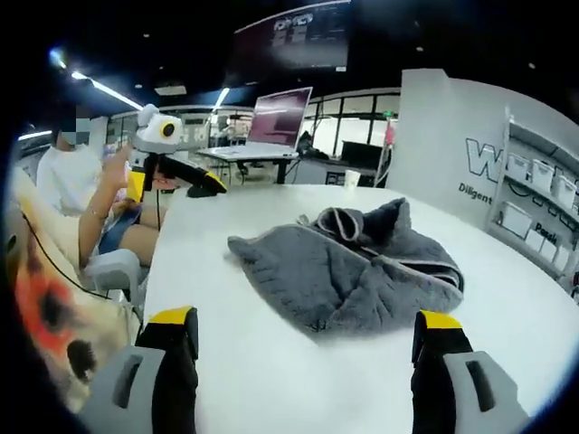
- Camera-to-towel @ (348, 267) range (metres)? Just the number.
= 0.25
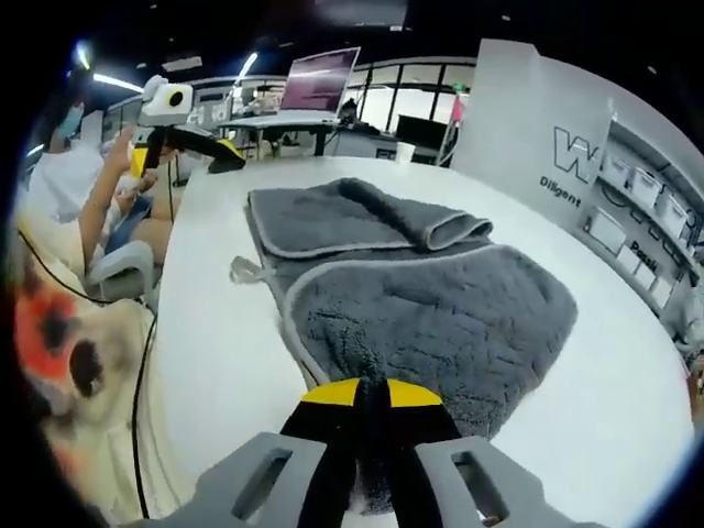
- Camera-to-screen @ (319, 79) range (metres)? Just the number.
= 0.52
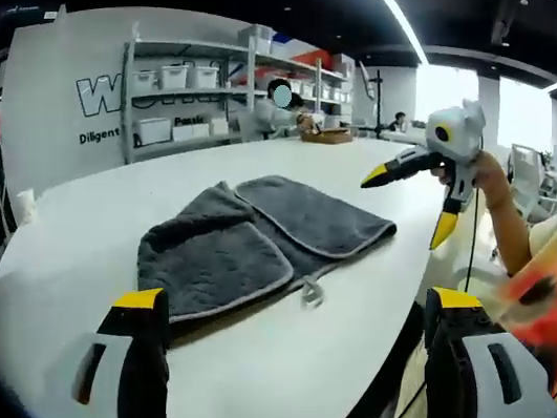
- Camera-to-white bench @ (302, 363) range (metres)? Just the number.
= 0.15
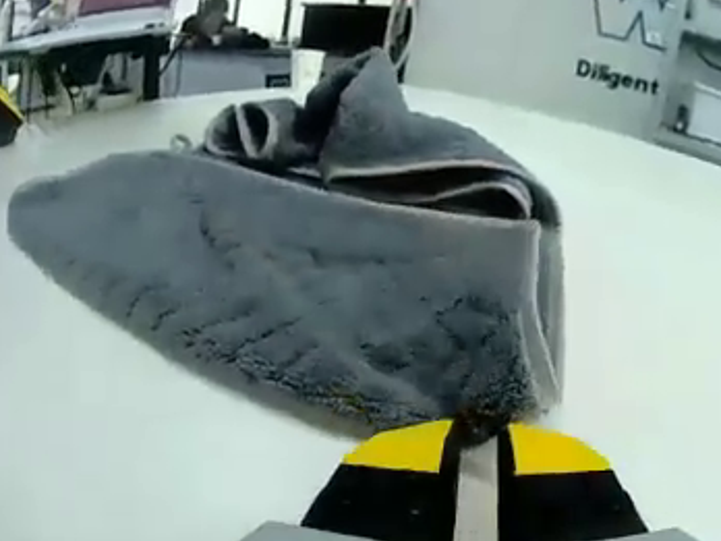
- Camera-to-gray towel @ (305, 258) range (metres)? Just the number.
= 0.20
